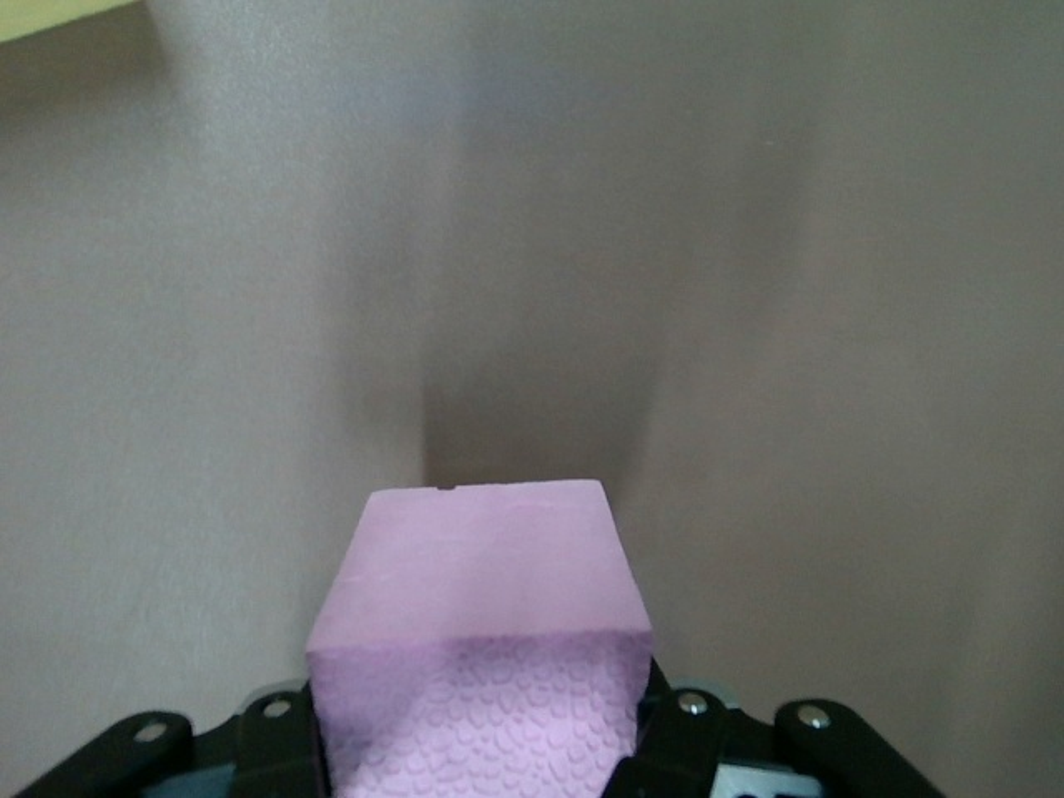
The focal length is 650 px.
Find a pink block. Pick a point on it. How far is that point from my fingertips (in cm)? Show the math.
Where the fingertips would meet: pixel (493, 635), depth ≈ 16.4 cm
Pink block: pixel (477, 649), depth ≈ 11.4 cm
Ahead = object depth - fingertip depth = 11.4 - 16.4 = -5.0 cm
Right of the fingertips ≈ 0.1 cm
Down from the fingertips ≈ -1.6 cm
Total distance = √(ahead² + right² + down²) = √((-5.0)² + 0.1² + (-1.6)²) = 5.3 cm
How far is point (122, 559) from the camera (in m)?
0.191
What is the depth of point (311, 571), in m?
0.204
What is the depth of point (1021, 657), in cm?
28.1
